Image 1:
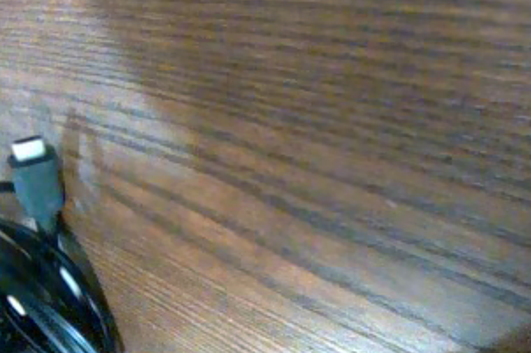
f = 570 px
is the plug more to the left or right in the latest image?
left

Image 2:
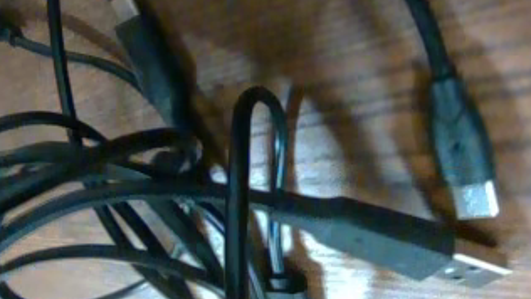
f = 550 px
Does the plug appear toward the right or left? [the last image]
right

